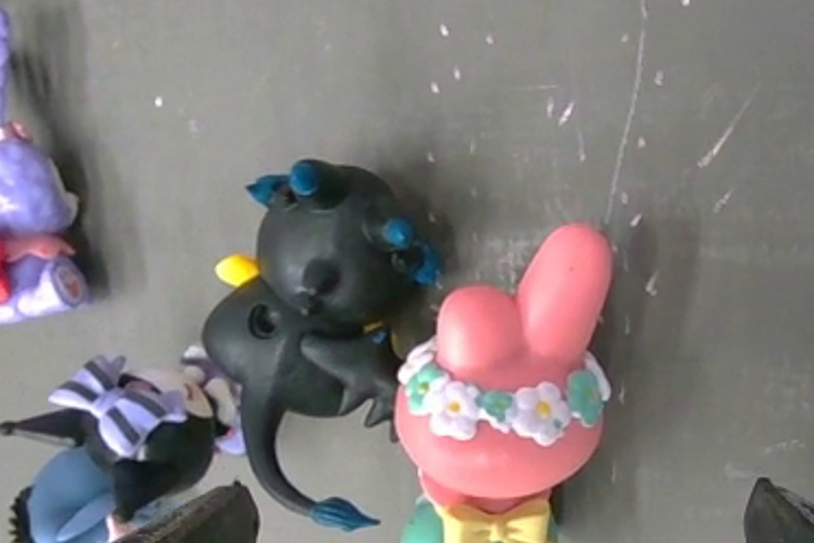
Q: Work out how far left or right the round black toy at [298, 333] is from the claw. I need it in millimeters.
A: left: 47 mm
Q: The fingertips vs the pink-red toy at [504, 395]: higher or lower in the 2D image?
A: lower
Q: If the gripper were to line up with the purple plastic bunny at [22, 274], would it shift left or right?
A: left
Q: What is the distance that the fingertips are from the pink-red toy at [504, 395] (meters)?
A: approx. 0.024 m
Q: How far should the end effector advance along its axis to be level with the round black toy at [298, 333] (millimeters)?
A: approx. 55 mm
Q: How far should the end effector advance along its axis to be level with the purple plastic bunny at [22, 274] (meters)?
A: approx. 0.109 m
